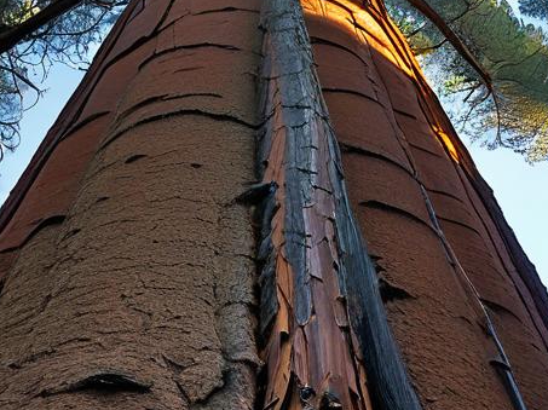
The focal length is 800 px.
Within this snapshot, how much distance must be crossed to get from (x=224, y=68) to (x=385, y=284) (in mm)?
682

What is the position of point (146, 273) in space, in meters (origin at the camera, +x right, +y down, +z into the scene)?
(-0.16, 0.09, 1.04)

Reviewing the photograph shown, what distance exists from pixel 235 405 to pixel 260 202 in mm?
418

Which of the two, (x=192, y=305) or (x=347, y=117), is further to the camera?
(x=347, y=117)

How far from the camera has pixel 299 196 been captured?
1.10 metres

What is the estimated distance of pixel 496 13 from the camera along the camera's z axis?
6.15 m

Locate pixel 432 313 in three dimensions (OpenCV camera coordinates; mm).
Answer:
(229, 154, 1195)

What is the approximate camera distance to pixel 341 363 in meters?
0.83

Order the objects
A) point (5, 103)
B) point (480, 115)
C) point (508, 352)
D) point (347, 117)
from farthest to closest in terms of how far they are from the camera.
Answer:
1. point (480, 115)
2. point (5, 103)
3. point (347, 117)
4. point (508, 352)

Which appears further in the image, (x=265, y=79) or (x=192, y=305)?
(x=265, y=79)

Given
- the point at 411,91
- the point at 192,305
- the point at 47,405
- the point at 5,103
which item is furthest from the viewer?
the point at 5,103

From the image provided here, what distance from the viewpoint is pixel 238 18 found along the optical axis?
1932 mm

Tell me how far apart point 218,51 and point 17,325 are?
89 centimetres

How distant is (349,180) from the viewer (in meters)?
1.50

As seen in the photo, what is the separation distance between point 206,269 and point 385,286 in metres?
0.29

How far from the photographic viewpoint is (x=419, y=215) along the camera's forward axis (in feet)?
4.85

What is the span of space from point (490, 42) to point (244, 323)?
18.1 feet

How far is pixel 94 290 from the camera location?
1.02 m

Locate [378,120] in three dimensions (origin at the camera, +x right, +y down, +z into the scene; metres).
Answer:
(0.23, -0.19, 1.78)

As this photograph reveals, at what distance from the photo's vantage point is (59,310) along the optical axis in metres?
1.02

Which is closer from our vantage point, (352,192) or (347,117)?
(352,192)

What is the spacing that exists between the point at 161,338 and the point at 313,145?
43 centimetres

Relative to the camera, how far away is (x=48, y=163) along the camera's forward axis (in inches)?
71.7
